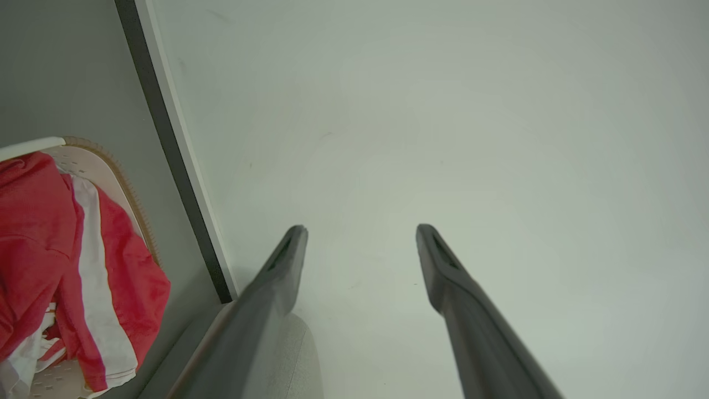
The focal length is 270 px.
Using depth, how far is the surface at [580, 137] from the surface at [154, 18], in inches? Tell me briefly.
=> About 32.8 inches apart.
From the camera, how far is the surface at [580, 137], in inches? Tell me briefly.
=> Maybe 20.1 inches.
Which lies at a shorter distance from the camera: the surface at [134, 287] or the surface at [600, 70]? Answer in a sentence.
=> The nearer one is the surface at [134, 287].
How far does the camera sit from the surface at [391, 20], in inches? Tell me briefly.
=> Maybe 17.6 inches.
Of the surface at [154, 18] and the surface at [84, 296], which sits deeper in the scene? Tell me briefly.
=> Looks like the surface at [154, 18].
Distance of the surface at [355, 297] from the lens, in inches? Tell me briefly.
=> 31.9 inches.
